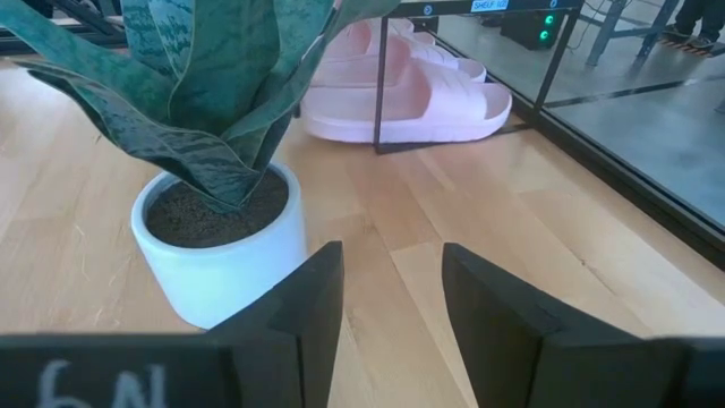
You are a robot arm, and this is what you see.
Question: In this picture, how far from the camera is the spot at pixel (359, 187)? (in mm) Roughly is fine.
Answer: About 348 mm from the camera.

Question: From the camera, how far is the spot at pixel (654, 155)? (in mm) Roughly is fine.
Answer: It's roughly 2058 mm from the lens.

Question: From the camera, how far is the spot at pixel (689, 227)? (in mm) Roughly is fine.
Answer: It's 306 mm away.

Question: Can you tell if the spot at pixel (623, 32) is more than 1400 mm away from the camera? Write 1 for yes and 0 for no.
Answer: 1

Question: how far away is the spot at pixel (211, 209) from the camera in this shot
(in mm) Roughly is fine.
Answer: Around 216 mm.

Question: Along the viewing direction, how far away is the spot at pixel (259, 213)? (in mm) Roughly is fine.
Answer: I'd estimate 219 mm.

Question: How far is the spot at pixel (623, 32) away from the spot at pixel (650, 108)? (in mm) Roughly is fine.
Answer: roughly 1121 mm

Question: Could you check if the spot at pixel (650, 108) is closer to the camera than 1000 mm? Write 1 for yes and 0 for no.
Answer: 0

